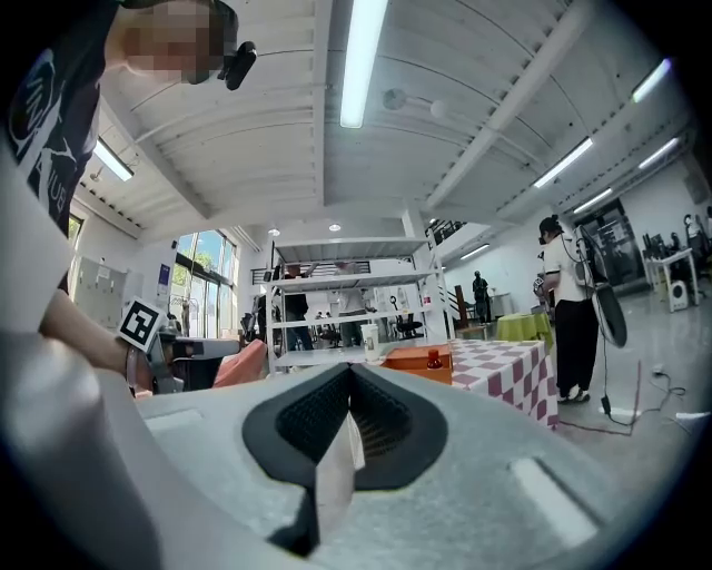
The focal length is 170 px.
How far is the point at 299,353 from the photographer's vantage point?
1.848 meters

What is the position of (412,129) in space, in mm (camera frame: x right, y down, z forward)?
(658, -1719, 1447)

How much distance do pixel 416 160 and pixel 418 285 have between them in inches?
69.61

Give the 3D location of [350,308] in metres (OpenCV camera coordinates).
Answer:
(-0.038, 0.372, 2.316)

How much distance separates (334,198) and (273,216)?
99.6 centimetres

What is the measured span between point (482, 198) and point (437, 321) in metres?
2.649

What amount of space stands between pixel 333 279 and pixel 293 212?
1.450 m

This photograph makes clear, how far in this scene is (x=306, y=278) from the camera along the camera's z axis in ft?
5.479

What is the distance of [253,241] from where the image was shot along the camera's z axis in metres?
6.794

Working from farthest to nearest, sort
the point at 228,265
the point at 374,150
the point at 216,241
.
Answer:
1. the point at 228,265
2. the point at 216,241
3. the point at 374,150

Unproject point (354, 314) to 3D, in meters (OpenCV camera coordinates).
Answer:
(0.008, 0.448, 2.303)

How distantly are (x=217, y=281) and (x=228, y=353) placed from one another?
7094 millimetres

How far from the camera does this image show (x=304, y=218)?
2532 millimetres

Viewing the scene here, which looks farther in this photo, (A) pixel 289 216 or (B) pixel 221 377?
(A) pixel 289 216

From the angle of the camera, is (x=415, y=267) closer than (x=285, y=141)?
No

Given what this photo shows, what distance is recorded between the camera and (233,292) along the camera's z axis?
6365mm

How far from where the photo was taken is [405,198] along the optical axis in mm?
2647

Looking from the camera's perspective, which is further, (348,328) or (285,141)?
(348,328)

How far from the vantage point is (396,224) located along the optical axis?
6336 millimetres

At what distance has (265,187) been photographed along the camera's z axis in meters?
2.070

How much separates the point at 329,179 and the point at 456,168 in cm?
181.7

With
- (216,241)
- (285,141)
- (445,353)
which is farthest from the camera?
(216,241)

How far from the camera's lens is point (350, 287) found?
2.284 meters
